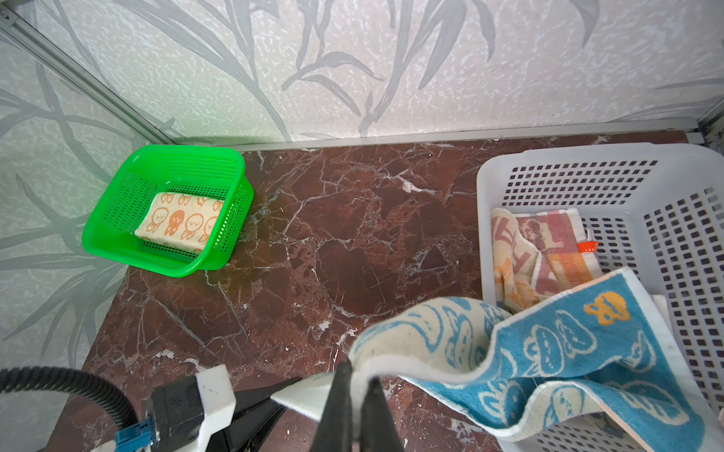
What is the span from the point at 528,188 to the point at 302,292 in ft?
1.370

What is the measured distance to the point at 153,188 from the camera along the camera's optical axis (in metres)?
0.681

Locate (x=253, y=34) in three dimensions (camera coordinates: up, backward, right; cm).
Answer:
(31.5, -44.4, -17.3)

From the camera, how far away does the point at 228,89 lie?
0.562 meters

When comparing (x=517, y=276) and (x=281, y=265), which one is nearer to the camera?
(x=517, y=276)

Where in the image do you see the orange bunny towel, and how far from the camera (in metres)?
[180, 225], 0.609 metres

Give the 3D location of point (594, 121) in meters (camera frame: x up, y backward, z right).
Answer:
(0.187, -0.476, 0.453)

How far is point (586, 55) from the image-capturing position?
0.387 meters

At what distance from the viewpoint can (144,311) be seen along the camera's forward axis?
0.573 m

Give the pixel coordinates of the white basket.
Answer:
[588,156]

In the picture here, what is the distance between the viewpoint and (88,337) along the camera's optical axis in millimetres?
621

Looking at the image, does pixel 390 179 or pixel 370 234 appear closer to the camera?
pixel 370 234

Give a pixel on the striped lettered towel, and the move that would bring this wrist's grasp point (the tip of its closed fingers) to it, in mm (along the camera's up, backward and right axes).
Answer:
(549, 250), offset (18, -298, 304)

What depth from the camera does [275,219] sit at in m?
0.569

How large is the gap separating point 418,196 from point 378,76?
0.223 m

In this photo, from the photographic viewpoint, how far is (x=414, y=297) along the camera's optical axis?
0.430 metres

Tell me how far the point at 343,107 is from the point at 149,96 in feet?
1.559

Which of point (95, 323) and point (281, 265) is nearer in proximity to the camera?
point (281, 265)

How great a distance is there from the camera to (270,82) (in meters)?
0.525

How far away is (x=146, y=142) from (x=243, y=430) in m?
0.802
